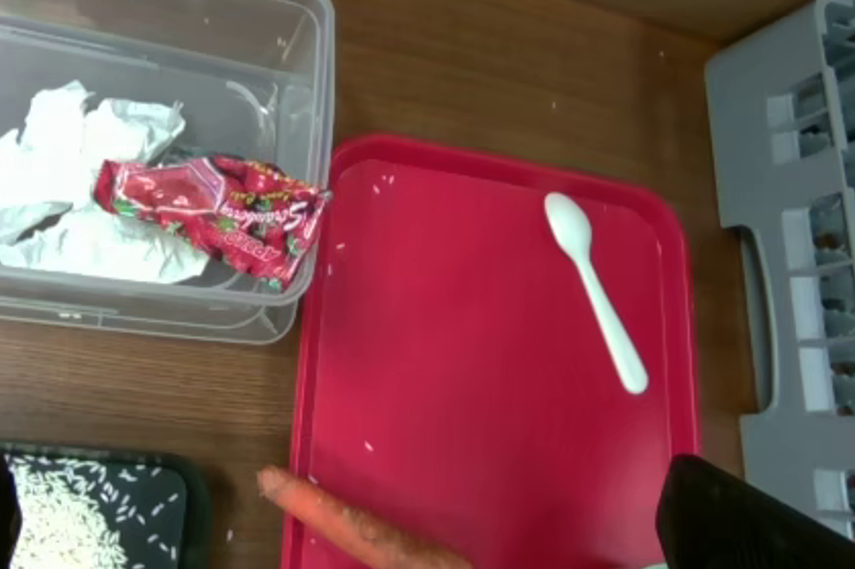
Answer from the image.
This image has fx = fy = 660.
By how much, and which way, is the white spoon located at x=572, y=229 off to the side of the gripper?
right by 169 mm
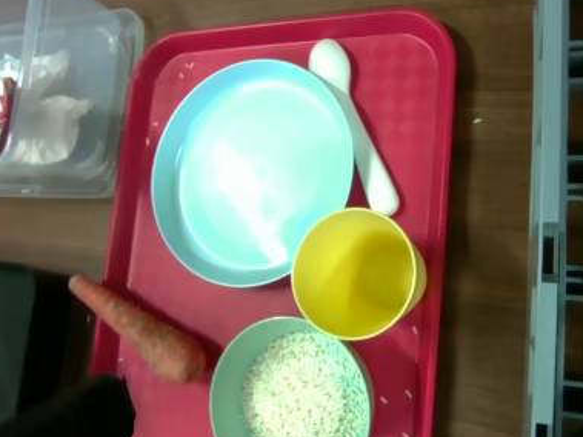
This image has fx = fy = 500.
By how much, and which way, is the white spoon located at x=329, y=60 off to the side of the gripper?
left by 26 mm
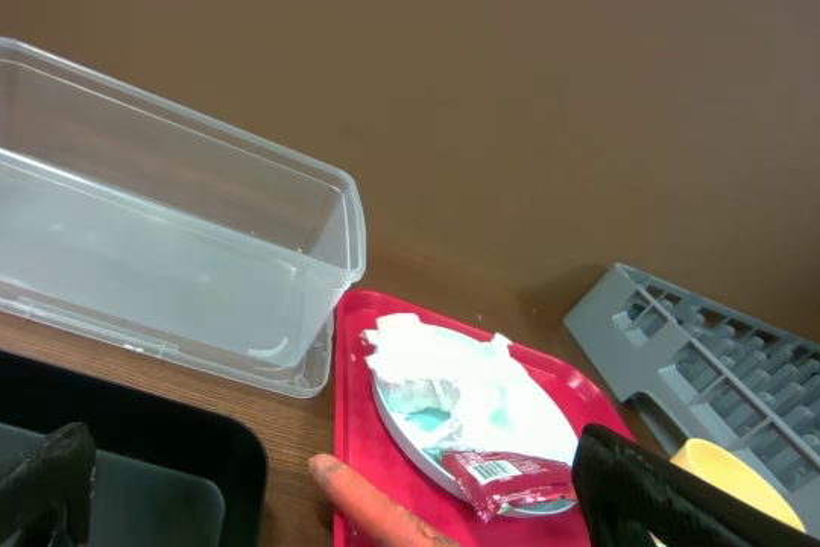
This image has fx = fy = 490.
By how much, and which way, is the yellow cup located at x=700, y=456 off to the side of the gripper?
right by 247 mm
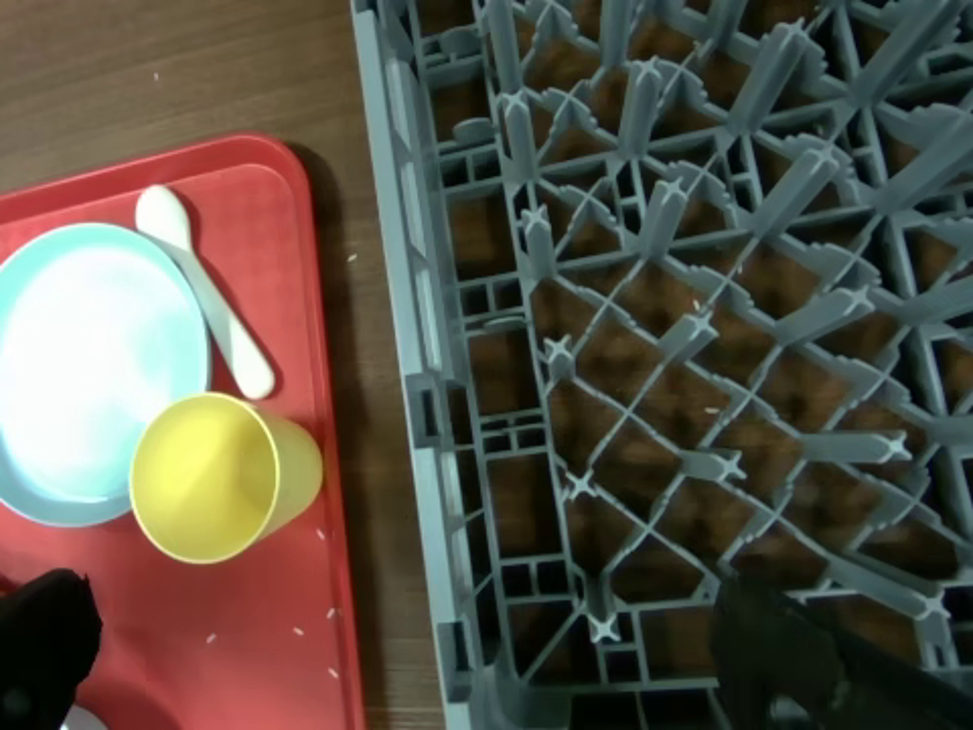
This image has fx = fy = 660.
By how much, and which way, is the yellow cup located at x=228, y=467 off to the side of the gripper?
left by 95 mm
